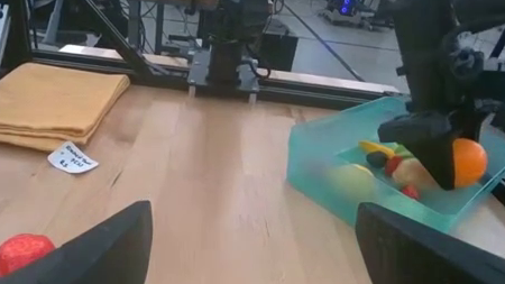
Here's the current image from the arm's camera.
* **Euclidean distance to the small white tag from fingertips (centimetres):** 35.7
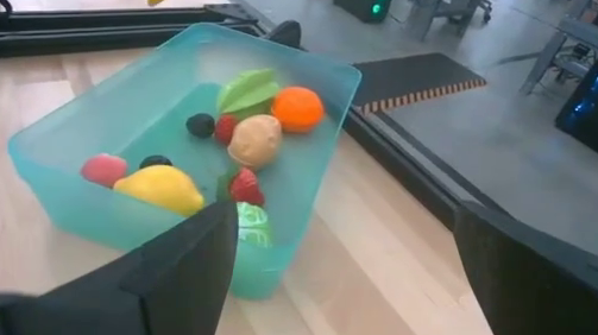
* **Euclidean distance to the teal tupperware from fingertips (centimetres):** 27.8
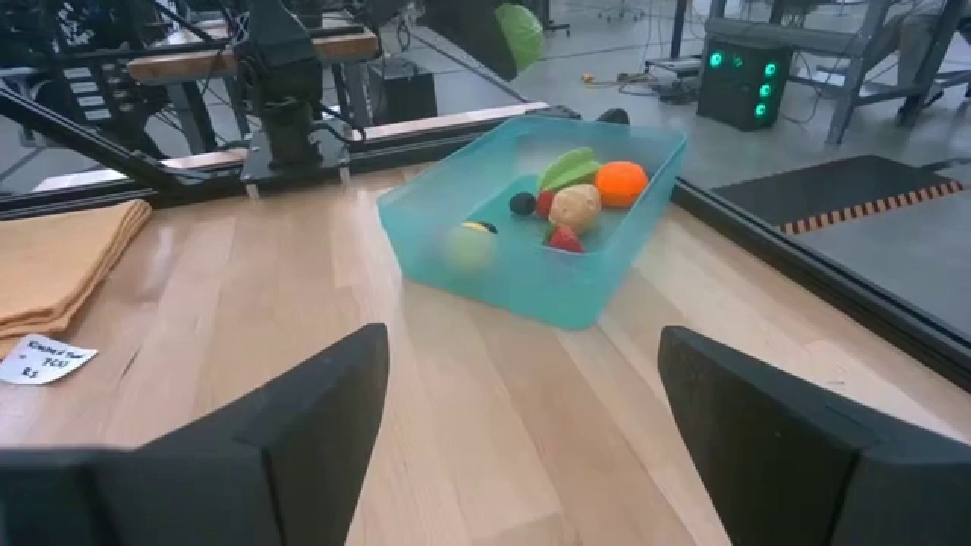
* **Euclidean distance to the small white tag at x=41, y=358 from fingertips (centimetres):** 40.3
